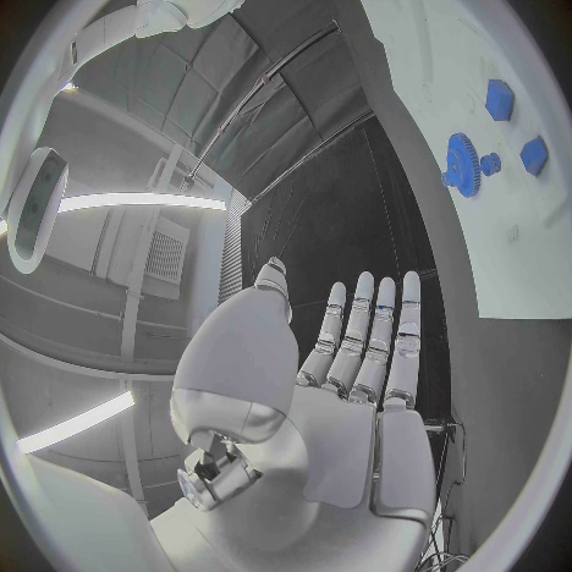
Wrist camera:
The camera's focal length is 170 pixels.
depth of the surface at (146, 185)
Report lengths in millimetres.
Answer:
Estimated at 1516 mm.
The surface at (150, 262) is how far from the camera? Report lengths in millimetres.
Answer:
The surface at (150, 262) sits about 1575 mm away.
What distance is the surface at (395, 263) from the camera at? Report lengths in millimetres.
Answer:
Roughly 644 mm from the viewpoint.
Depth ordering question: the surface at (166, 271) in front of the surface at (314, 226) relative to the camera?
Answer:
no
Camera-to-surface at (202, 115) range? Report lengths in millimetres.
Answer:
791 mm, roughly.
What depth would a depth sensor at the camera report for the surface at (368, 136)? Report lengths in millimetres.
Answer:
Its depth is about 762 mm.
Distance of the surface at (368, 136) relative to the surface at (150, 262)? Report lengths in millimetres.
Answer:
About 2248 mm apart.
